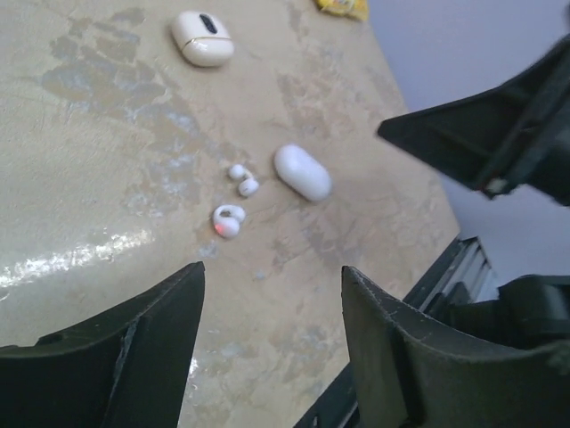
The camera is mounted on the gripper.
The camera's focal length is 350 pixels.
Q: how far away is the white oval capsule @ [302, 172] from the camera in this shot
(Unit: cm) Leave out the unit.
A: 31.6
Q: How far does the spot at [444, 48] lie from the point of view of this shot (cm)? Leave out the unit.
A: 65.2
Q: Need the camera-distance difference: the spot at [181, 180] minus the spot at [94, 211]. (Unit: cm) Leave out the unit.
A: 4.9
